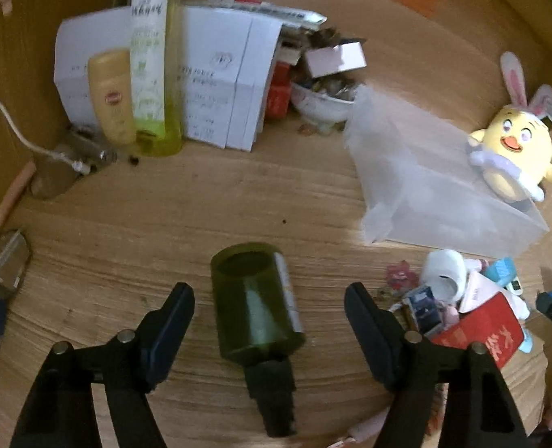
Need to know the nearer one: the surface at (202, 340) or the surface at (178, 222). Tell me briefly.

The surface at (202, 340) is in front.

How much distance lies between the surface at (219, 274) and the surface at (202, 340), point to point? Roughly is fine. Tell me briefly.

About 4 cm.

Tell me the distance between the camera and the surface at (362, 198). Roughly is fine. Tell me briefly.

The camera is 23 cm from the surface at (362, 198).

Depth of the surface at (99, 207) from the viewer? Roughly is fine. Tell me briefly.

That's 16 cm.

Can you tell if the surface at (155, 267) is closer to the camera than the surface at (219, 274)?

no

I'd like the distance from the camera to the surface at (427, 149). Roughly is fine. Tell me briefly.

28 cm from the camera.

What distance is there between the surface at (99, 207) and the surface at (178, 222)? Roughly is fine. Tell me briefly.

Straight line: 7 cm.

